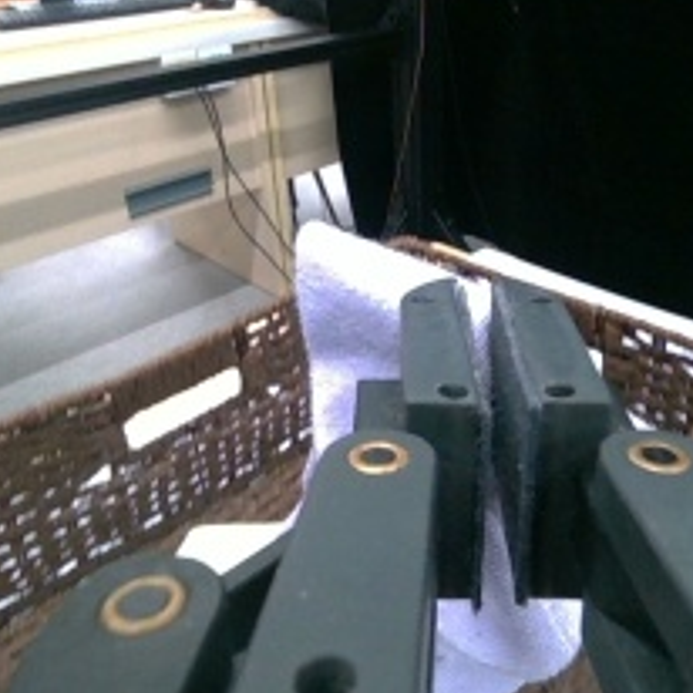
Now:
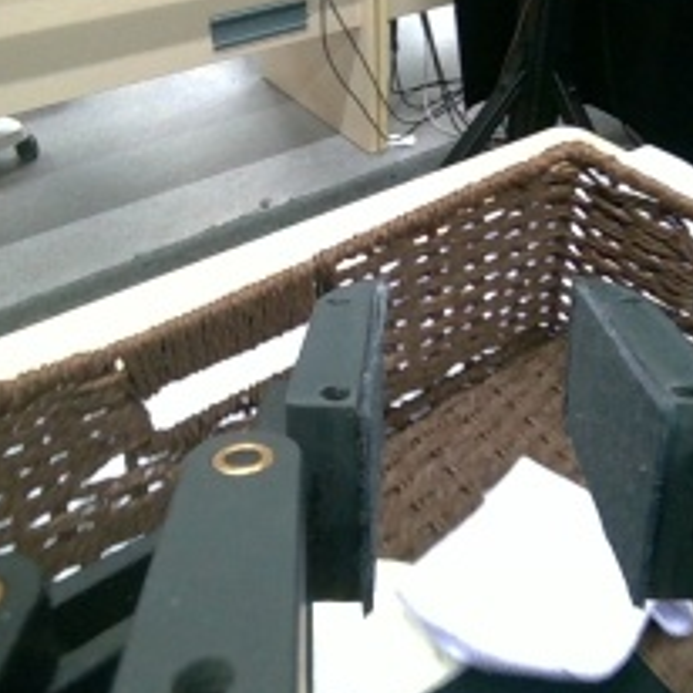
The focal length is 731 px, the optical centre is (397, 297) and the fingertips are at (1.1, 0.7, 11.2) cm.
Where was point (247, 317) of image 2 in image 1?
[189, 363]
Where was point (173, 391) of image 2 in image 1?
[142, 418]
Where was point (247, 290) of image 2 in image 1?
[188, 344]
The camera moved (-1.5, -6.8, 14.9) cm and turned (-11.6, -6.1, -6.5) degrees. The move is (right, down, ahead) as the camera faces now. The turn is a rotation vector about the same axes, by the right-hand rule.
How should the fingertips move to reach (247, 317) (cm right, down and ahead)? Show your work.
Match in image 1: (189, 363)
Lens distortion: small
With the camera's turn undone = (189, 363) rotated by (11.6, 6.1, 6.5) degrees = (273, 196)
Shift in y = 196 − 317 = -121 px
Pixels from centre = 196 − 297 = -101 px
Depth = (focal length × move down − pixels from centre × move ahead) / shift = (731 × (-6.8) − (-101) × 14.9) / (-121) = (-4970.8 − (-1504.9)) / (-121) = -3465.9 / (-121) = 28.6 cm
Right of the camera = (x − centre x) × depth / focal length = (247 − 397) × 28.6 / 731 = -5.9 cm
Down from the camera = (y − centre y) × depth / focal length = (317 − 297) × 28.6 / 731 = 0.8 cm
From the fingertips = (right, down, depth) − fingertips = (-5.9, 0.8, 28.6) − (1.1, 0.7, 11.2) = (-7.0, 0.1, 17.4) cm
Between the fingers? no
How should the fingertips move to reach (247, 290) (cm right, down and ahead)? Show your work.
Match in image 1: (188, 344)
Lens distortion: small
With the camera's turn undone = (188, 344) rotated by (11.6, 6.1, 6.5) degrees = (273, 177)
Shift in y = 177 − 290 = -113 px
Pixels from centre = 177 − 297 = -120 px
Depth = (focal length × move down − pixels from centre × move ahead) / shift = (731 × (-6.8) − (-120) × 14.9) / (-113) = (-4970.8 − (-1788)) / (-113) = -3182.8 / (-113) = 28.2 cm
Right of the camera = (x − centre x) × depth / focal length = (247 − 397) × 28.2 / 731 = -5.8 cm
Down from the camera = (y − centre y) × depth / focal length = (290 − 297) × 28.2 / 731 = -0.3 cm
From the fingertips = (right, down, depth) − fingertips = (-5.8, -0.3, 28.2) − (1.1, 0.7, 11.2) = (-6.9, -1.0, 17.0) cm
Between the fingers? no
